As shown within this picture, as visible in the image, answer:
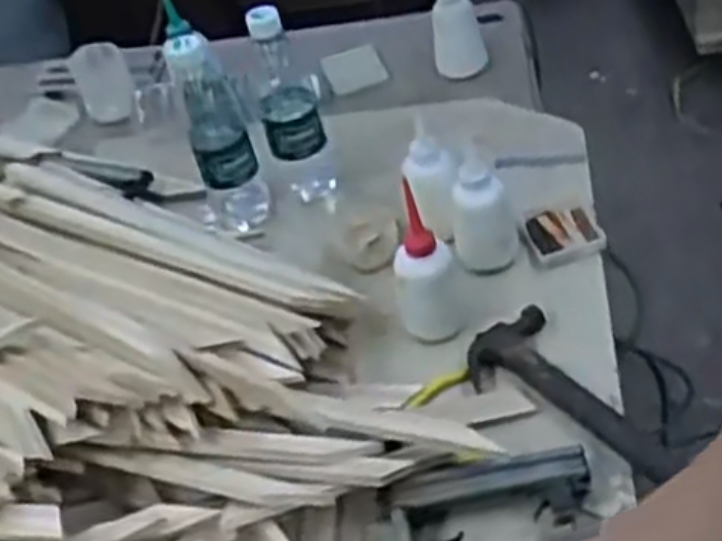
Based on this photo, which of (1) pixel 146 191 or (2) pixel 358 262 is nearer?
(2) pixel 358 262

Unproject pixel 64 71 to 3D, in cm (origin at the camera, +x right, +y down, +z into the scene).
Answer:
(-39.7, -26.9, 145.1)

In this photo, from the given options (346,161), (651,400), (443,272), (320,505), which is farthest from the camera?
(651,400)

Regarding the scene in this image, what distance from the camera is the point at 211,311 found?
37.82 inches

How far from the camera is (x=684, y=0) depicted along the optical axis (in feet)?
6.592

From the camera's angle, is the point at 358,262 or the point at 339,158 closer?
the point at 358,262

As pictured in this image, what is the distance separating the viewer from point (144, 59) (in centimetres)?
140.7

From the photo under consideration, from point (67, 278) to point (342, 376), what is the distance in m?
0.284

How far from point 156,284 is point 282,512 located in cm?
27.1

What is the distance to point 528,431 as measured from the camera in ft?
2.885

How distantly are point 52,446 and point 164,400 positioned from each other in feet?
0.290

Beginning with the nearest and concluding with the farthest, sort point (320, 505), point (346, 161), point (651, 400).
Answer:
point (320, 505) < point (346, 161) < point (651, 400)

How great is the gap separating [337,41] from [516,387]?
2.079ft

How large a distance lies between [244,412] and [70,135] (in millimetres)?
638

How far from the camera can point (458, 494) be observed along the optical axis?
83.7cm

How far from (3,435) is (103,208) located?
318mm

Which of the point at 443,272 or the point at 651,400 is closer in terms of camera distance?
the point at 443,272

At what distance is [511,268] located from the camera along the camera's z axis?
1.007 meters

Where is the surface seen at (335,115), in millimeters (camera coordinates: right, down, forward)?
(-28, -180, 1216)

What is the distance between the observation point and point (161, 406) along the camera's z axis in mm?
863

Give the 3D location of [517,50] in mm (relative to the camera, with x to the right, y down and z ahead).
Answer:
(196, -275, 1284)

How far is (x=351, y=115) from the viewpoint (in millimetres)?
1217

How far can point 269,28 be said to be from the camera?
1.042 m
